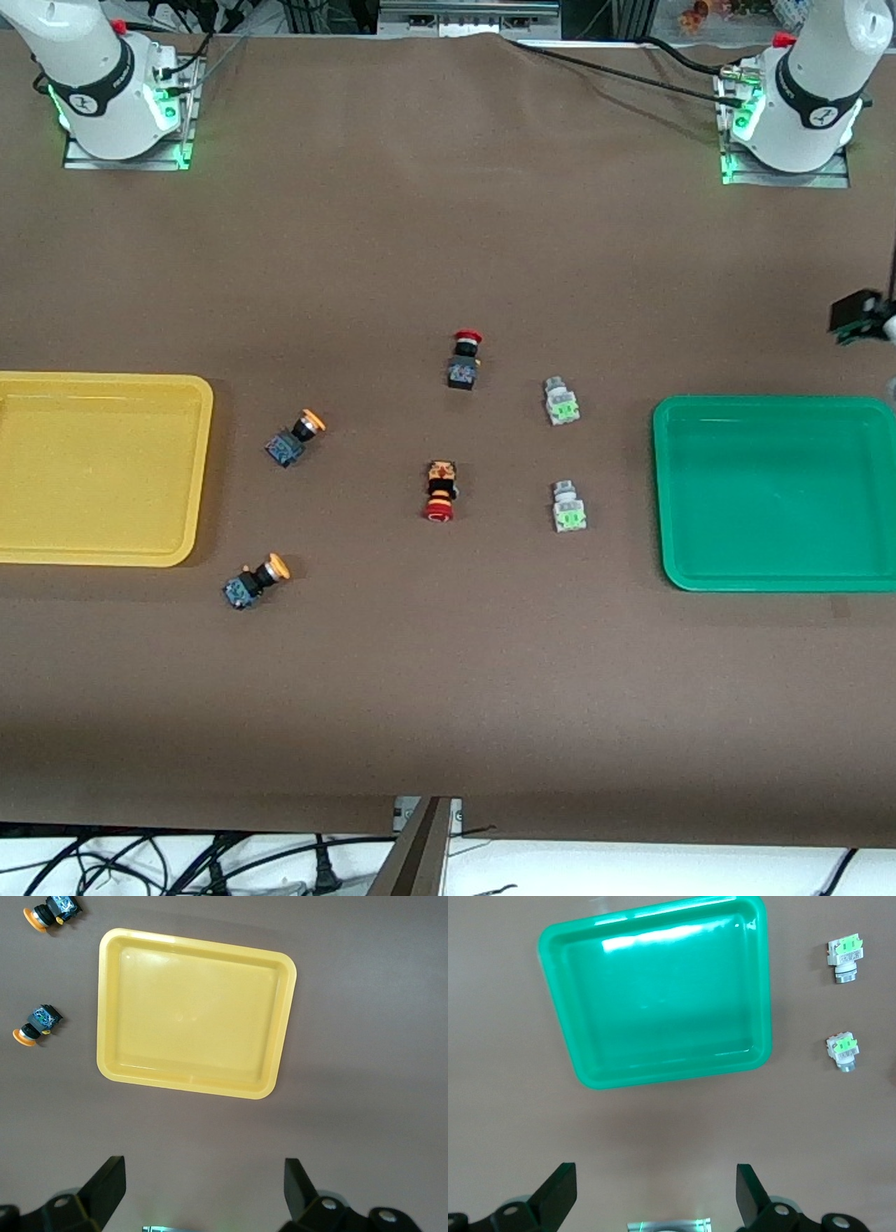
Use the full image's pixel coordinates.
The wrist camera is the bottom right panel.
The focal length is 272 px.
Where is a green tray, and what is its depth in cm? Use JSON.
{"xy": [658, 1079], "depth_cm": 45.4}
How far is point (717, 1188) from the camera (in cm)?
57.8
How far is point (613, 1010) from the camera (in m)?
0.445
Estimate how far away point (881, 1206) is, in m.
0.587
